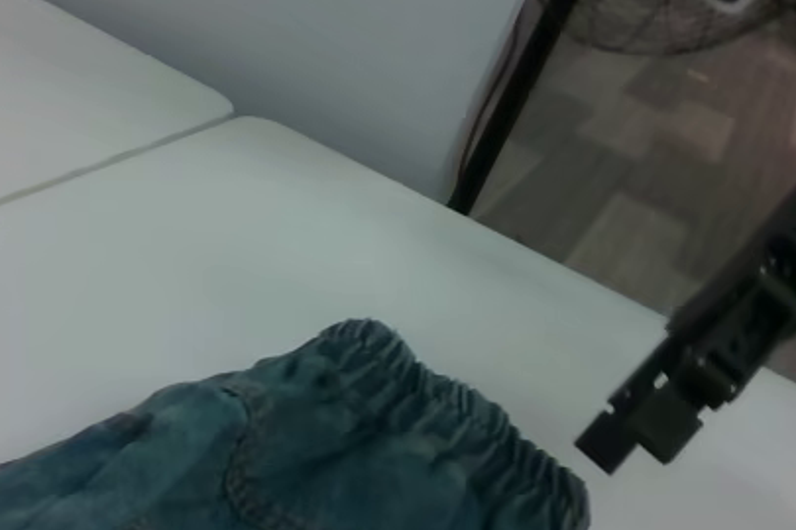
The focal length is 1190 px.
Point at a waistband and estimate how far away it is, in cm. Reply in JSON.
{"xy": [433, 411], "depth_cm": 50.6}
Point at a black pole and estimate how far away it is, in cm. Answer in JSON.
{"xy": [539, 52], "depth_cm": 174.7}
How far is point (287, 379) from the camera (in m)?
0.493
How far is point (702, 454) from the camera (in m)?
0.620
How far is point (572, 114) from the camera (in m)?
3.642
